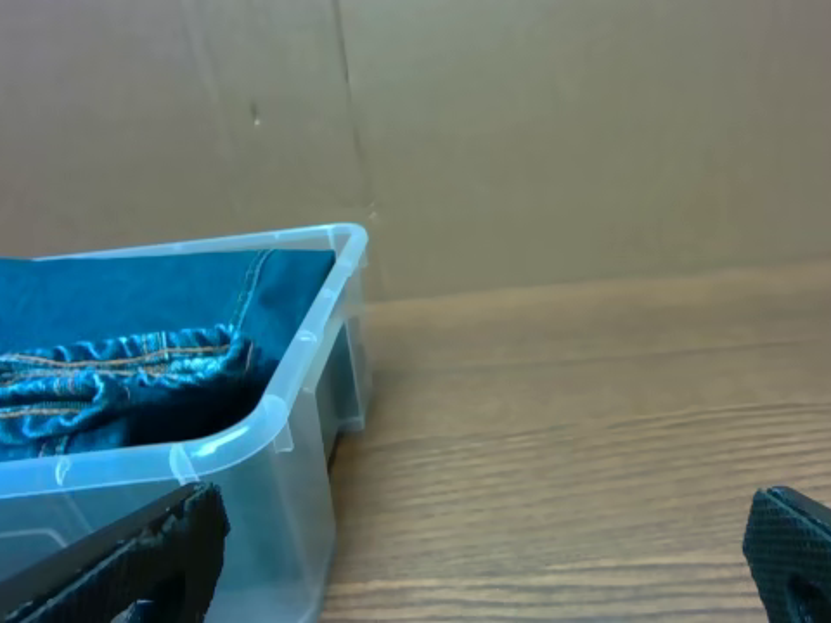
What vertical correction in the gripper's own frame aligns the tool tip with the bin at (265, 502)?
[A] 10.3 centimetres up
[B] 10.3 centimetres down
B

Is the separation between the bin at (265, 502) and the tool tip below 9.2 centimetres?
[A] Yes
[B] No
B

